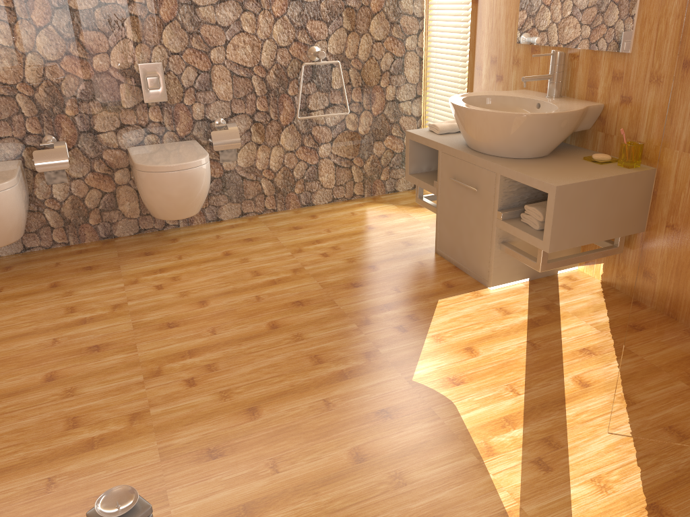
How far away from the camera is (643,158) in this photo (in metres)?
2.39

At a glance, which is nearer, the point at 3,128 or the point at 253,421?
the point at 253,421

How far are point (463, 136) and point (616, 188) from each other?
728 mm

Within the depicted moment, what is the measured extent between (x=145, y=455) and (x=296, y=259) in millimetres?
1450

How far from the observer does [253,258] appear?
121 inches

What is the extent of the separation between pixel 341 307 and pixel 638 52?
5.10ft

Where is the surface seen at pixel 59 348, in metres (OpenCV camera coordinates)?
(-1.11, 0.35, 2.32)

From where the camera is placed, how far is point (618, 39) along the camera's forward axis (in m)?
2.39

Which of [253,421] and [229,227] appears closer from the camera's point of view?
[253,421]

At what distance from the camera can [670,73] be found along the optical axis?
221 cm

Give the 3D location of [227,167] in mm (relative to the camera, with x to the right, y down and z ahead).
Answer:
(-684, -527, 3476)

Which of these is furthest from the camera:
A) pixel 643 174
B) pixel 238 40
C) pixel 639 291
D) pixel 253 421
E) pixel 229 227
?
pixel 229 227

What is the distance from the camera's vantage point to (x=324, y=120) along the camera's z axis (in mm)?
3607

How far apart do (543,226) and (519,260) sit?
187 mm

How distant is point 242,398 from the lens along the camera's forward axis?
200cm

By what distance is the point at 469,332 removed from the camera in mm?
2348

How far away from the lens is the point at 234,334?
93.7 inches

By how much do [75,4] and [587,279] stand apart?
9.06ft

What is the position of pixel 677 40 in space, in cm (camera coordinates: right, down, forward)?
(120, -79, 216)

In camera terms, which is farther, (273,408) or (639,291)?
(273,408)

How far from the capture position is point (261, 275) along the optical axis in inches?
113

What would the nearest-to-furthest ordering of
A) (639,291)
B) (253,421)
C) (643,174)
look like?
(639,291), (253,421), (643,174)

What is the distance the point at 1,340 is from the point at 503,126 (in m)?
2.20
